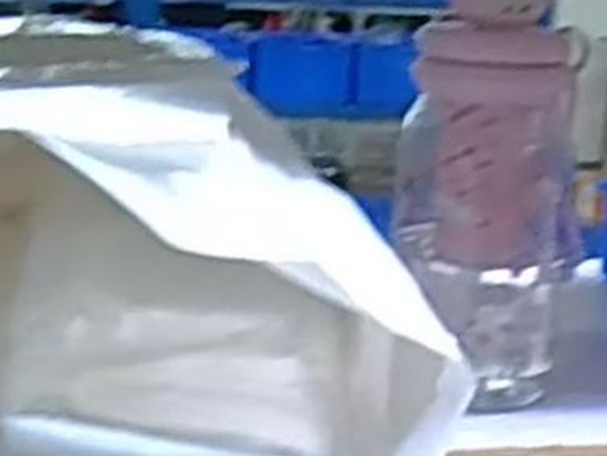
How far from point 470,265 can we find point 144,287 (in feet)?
0.517

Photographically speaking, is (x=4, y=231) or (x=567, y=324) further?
(x=567, y=324)

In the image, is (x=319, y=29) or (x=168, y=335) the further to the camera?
(x=319, y=29)

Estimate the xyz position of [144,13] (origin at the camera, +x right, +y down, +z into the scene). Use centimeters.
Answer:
(-8.7, -11.6, 67.9)

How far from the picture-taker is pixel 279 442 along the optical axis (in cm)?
44.0

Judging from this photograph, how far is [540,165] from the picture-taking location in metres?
0.544

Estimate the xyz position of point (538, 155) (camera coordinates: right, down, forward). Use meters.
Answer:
(0.100, -0.031, 0.544)

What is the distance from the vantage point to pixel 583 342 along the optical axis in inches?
27.63

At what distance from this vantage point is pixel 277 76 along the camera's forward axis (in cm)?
68.4

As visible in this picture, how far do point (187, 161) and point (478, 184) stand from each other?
0.185 meters

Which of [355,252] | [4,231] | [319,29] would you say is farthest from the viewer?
[319,29]

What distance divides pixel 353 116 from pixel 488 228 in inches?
5.71

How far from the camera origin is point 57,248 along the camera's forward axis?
19.25 inches

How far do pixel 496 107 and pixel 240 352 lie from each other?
167 millimetres

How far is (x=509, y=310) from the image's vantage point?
56.1cm

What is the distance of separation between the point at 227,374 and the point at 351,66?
0.262 metres

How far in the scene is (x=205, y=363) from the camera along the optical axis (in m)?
0.457

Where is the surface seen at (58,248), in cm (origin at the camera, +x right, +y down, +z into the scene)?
(-9.7, 0.8, 48.9)

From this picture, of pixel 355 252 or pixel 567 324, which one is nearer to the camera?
pixel 355 252

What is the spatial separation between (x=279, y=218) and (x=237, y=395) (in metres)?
0.070

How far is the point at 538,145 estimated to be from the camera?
1.782 feet

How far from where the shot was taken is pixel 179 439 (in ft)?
1.432

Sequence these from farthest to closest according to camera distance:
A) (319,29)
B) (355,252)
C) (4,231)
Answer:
(319,29), (4,231), (355,252)
